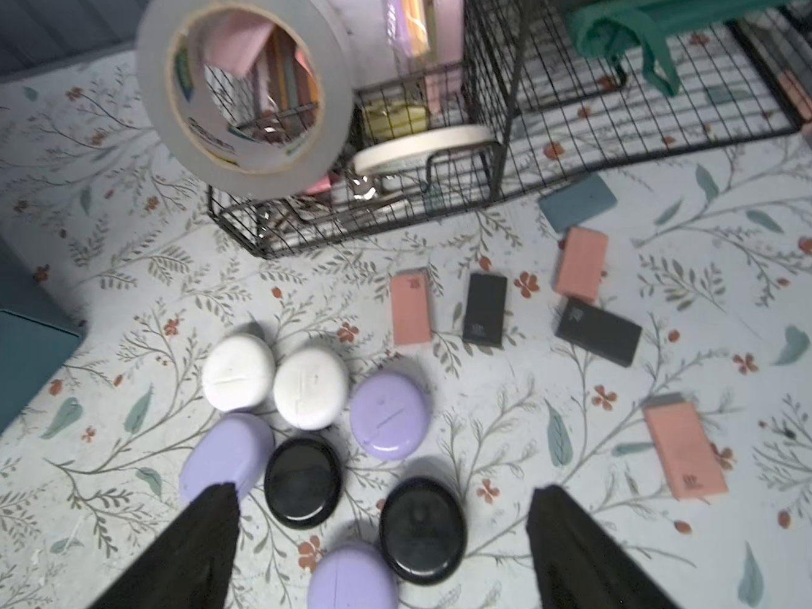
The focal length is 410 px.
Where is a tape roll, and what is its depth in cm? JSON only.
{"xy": [260, 170], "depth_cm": 23.7}
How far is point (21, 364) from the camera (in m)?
0.289
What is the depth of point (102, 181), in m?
0.380
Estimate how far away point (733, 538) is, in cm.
21.5
